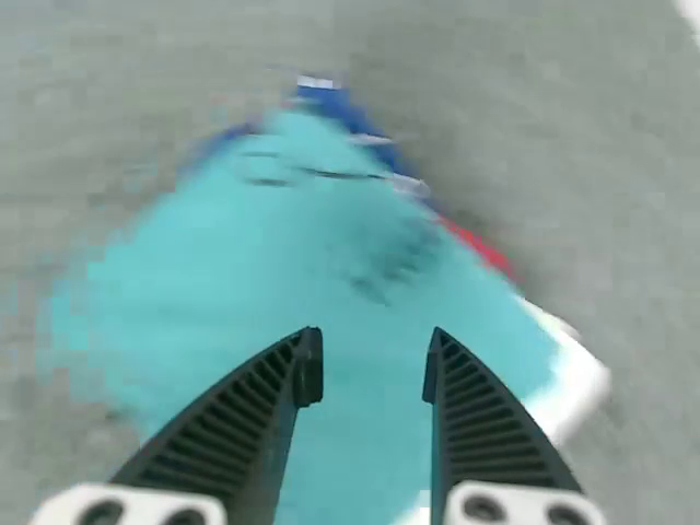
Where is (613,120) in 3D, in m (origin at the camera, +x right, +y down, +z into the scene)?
(0.174, -0.089, 0.324)

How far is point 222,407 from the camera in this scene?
99 millimetres

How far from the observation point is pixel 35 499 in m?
0.254

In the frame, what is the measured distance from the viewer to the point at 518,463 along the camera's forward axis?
8.6 cm

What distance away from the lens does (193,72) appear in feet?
0.941

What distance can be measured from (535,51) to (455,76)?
0.057 metres

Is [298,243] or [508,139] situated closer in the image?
[298,243]

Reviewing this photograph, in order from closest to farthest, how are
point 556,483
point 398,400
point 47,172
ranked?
point 556,483
point 398,400
point 47,172

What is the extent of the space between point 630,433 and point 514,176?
171mm

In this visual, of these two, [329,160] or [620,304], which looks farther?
[620,304]

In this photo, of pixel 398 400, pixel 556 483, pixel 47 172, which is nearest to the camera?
pixel 556 483

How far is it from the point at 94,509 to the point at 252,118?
247 millimetres

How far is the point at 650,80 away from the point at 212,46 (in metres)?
0.284

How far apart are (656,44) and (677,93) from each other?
0.037 meters

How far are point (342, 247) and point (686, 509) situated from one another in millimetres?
272

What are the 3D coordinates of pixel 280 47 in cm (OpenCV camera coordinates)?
(-3.8, -12.5, 29.6)

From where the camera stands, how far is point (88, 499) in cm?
7.1

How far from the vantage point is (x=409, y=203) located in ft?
0.763

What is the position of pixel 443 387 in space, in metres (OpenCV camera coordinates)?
(0.021, 0.028, 0.108)

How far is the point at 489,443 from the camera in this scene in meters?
0.091

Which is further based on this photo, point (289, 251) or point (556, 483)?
point (289, 251)

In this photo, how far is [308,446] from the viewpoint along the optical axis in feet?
0.684

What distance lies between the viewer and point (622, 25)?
334 millimetres
